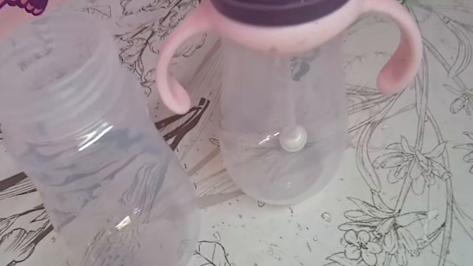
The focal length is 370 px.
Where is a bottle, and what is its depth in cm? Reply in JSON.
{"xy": [96, 159], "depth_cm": 13.8}
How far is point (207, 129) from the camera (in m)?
0.299
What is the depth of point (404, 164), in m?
0.250
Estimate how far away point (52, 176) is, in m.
0.144
